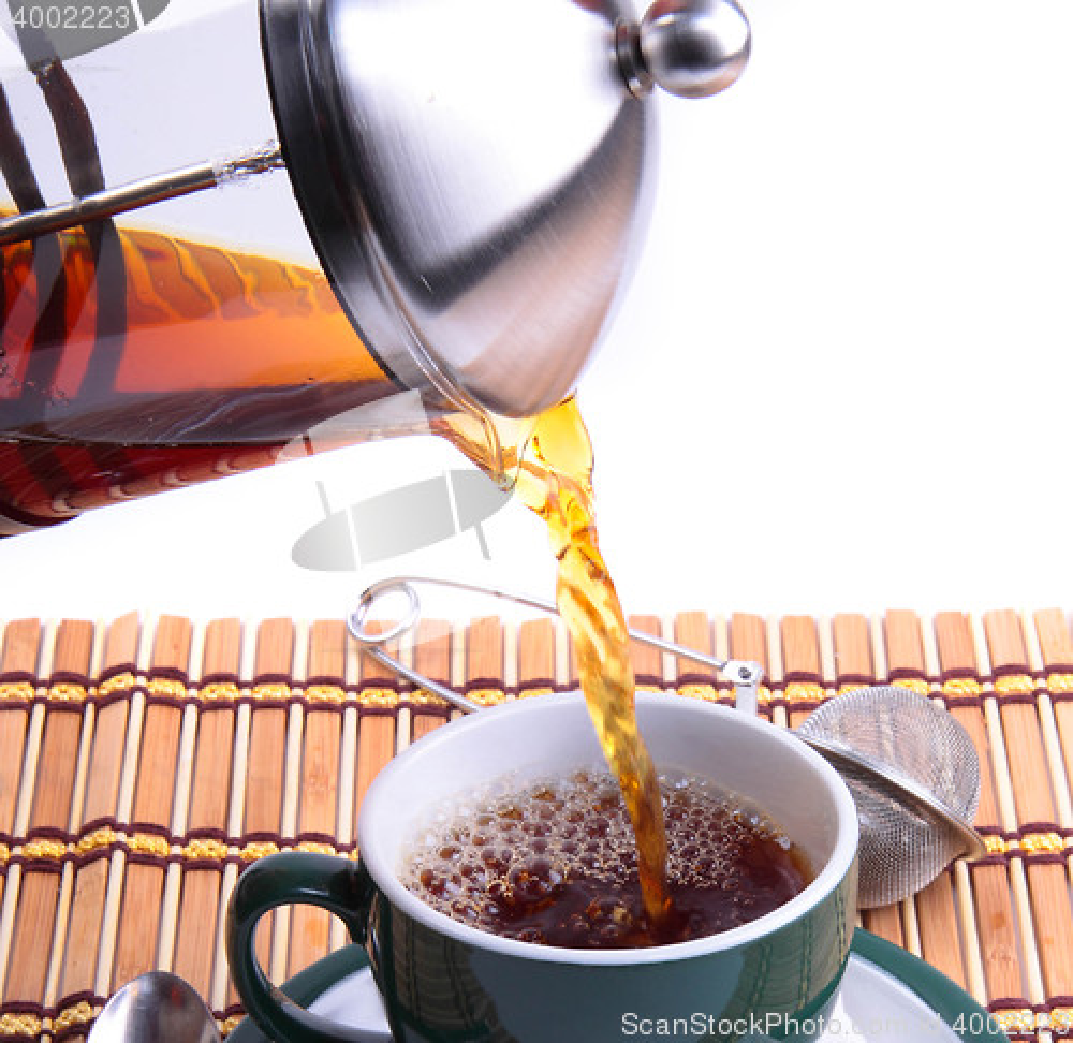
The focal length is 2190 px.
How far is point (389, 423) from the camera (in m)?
0.343
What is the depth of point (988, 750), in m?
0.469
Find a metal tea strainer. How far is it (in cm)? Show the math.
Location: (846, 732)
Edges: (365, 591), (975, 814)
Size in pixels = sqrt((975 - 365)^2 + (814 - 591)^2) = 649 px
Physical size: about 13.7 cm
Depth = focal length * physical size / size in pixels = 2190 * 13.7 / 649 = 46.2 cm
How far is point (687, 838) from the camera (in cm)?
36.4
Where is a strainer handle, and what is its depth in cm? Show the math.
Location: (410, 619)
Edges: (350, 614), (762, 674)
Size in pixels = sqrt((762 - 350)^2 + (674 - 614)^2) = 416 px
Physical size: about 8.8 cm
Depth = focal length * physical size / size in pixels = 2190 * 8.8 / 416 = 46.3 cm
